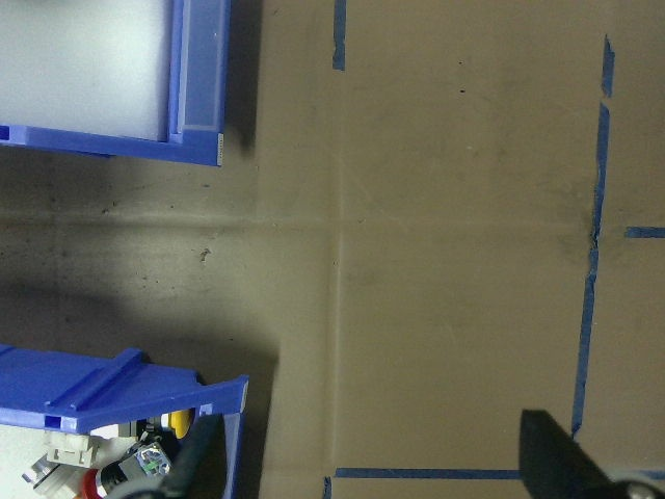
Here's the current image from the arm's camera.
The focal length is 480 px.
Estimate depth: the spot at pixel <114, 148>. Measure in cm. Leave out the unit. 32.1
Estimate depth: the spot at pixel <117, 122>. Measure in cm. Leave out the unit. 41.1
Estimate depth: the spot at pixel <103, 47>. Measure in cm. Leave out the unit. 40.6
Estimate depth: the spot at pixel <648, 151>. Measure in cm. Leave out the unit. 43.5
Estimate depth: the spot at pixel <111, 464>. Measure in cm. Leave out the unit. 40.6
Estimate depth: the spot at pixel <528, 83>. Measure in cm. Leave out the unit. 42.6
